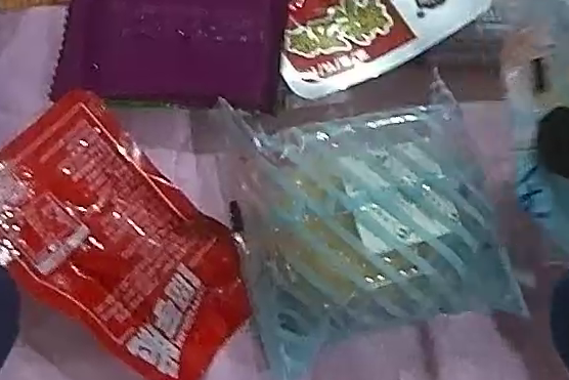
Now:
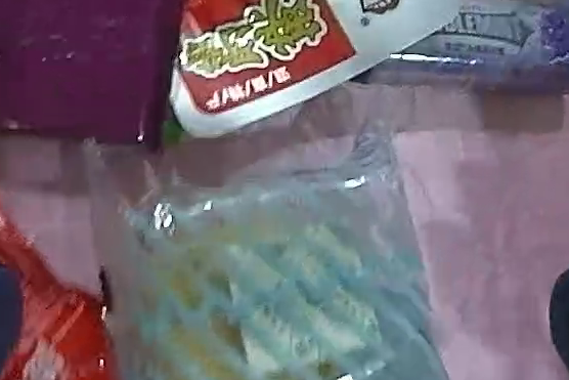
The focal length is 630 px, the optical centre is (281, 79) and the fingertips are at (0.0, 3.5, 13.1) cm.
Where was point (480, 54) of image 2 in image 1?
[510, 38]
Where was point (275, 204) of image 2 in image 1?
[376, 128]
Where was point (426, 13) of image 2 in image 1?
[466, 7]
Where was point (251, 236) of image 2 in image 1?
[361, 154]
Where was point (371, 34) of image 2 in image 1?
[426, 23]
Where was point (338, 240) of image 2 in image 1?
[423, 155]
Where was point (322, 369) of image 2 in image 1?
[421, 250]
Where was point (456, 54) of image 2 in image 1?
[492, 38]
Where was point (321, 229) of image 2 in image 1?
[410, 147]
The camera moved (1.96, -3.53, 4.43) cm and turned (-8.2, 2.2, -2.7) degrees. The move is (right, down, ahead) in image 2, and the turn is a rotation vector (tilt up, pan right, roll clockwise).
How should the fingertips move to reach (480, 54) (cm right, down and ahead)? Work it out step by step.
Match in image 1: (510, 38)
Lens distortion: small
Without the rotation = (510, 38) rotated by (8.2, -2.2, 2.7) degrees = (491, -42)
Shift in y = -42 - 54 = -96 px
Pixels from centre = -42 - 79 = -121 px
Depth = (focal length * move down - pixels from centre * move ahead) / shift = (630 * (-3.53) - (-121) * 4.43) / (-96) = (-2223.9 - (-536.03)) / (-96) = -1687.87 / (-96) = 17.6 cm
Right of the camera ≈ 5.7 cm
Down from the camera ≈ -0.7 cm
From the fingertips = (right, down, depth) - fingertips = (5.7, -0.7, 17.6) - (0.0, 3.5, 13.1) = (5.7, -4.2, 4.5) cm
Would the fingertips close on that exact spot? no
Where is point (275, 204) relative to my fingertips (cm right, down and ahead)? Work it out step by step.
Match in image 1: (376, 128)
Lens distortion: small
Without the rotation = (376, 128) rotated by (8.2, -2.2, 2.7) degrees = (351, 42)
Shift in y = 42 - 204 = -162 px
Pixels from centre = 42 - 79 = -37 px
Depth = (focal length * move down - pixels from centre * move ahead) / shift = (630 * (-3.53) - (-37) * 4.43) / (-162) = (-2223.9 - (-163.91)) / (-162) = -2059.99 / (-162) = 12.7 cm
Right of the camera = (x - centre x) * depth / focal length = (275 - 281) * 12.7 / 630 = -0.1 cm
Down from the camera = (y - centre y) * depth / focal length = (204 - 79) * 12.7 / 630 = 2.5 cm
From the fingertips = (right, down, depth) - fingertips = (-0.1, 2.5, 12.7) - (0.0, 3.5, 13.1) = (-0.1, -1.0, -0.4) cm
Would the fingertips close on that exact spot? yes
